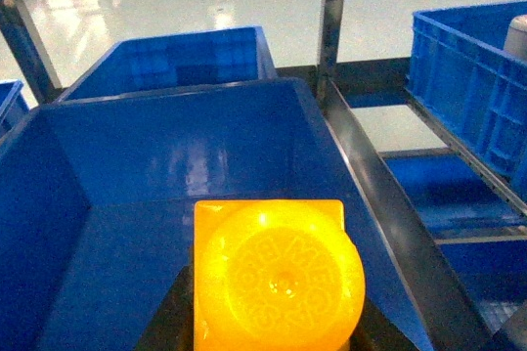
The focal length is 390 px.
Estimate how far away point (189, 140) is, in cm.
53.9
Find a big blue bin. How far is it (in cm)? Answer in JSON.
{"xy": [21, 342], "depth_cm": 40.4}
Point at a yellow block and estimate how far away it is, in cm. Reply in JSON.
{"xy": [280, 274], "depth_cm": 6.6}
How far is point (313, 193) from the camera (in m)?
0.401
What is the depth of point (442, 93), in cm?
74.0
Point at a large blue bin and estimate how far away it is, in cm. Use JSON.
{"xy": [210, 58], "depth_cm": 91.3}
